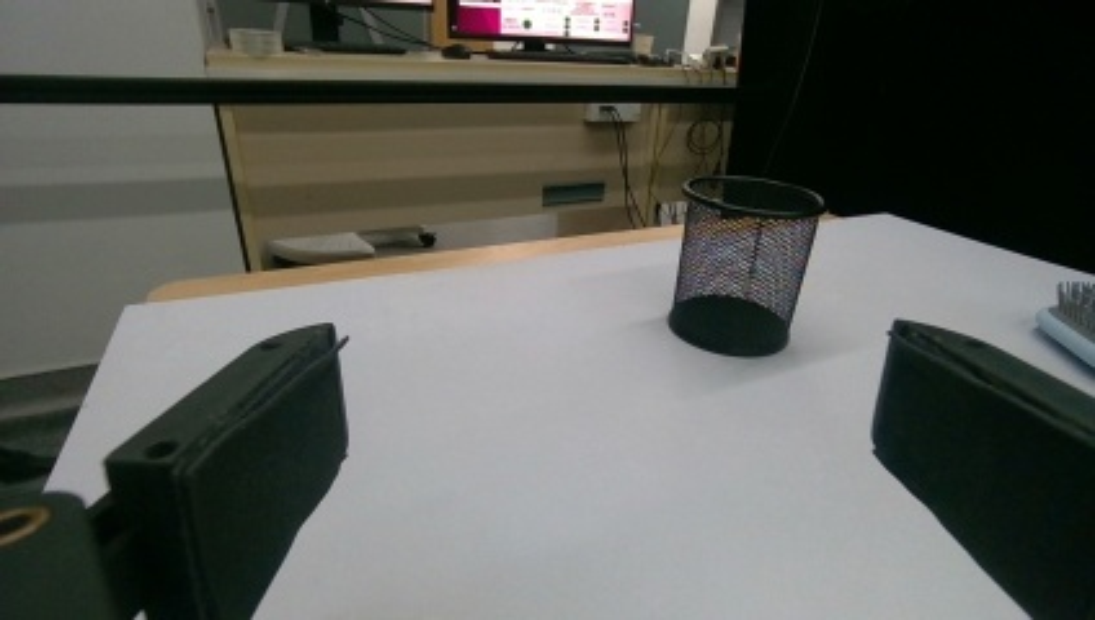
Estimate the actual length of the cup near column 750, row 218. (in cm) approx. 12.6 centimetres
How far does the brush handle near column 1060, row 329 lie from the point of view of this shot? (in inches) approx. 15.6 inches
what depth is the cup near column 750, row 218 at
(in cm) approx. 32.4 centimetres
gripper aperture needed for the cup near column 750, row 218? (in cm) approx. 7.6 centimetres
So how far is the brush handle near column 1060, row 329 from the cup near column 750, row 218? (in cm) approx. 26.6 centimetres
